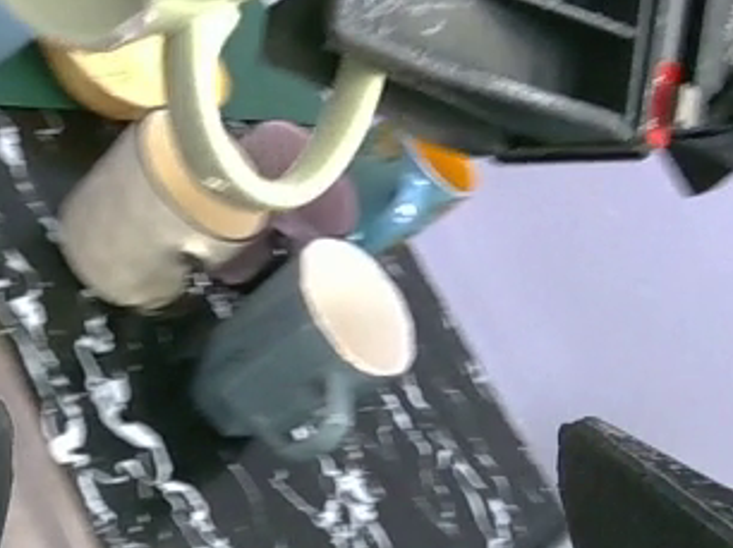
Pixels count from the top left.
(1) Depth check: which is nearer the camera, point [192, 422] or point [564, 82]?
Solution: point [564, 82]
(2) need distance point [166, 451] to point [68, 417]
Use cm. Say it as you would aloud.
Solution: six centimetres
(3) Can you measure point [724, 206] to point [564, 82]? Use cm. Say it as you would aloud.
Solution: fifty-nine centimetres
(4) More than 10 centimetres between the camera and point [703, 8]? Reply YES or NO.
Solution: YES
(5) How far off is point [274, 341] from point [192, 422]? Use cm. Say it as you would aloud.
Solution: eight centimetres
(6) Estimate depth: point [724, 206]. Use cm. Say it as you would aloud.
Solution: seventy-six centimetres
